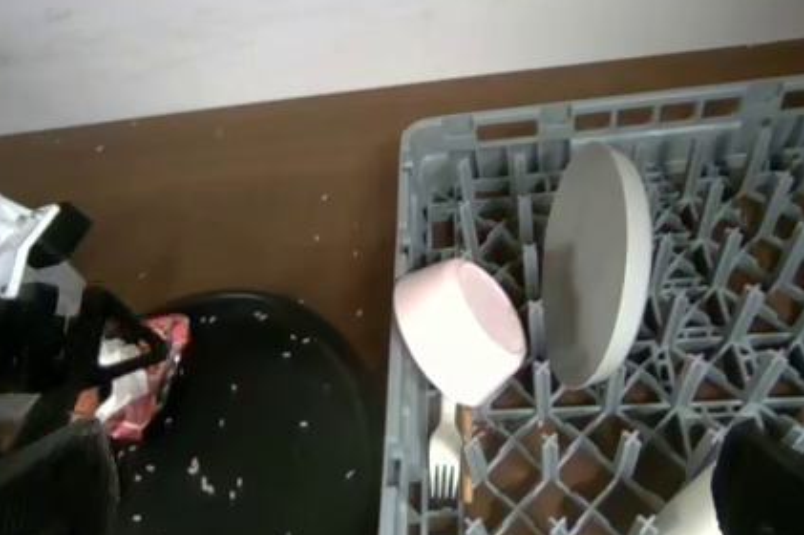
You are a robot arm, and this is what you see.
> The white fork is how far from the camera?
50.0 cm.
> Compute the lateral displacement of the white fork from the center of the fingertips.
Right by 3.1 cm.
